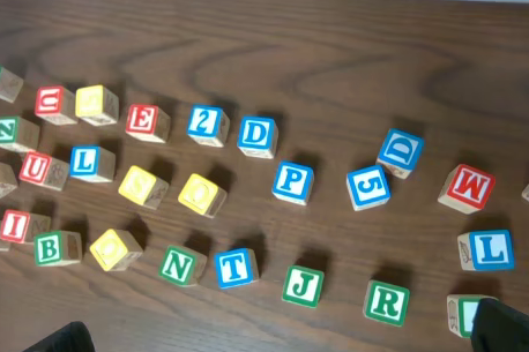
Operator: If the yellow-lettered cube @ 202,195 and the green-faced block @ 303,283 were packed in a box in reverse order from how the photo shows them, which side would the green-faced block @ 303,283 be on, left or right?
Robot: left
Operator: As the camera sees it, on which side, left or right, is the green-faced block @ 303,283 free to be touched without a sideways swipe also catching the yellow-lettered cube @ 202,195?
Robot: right
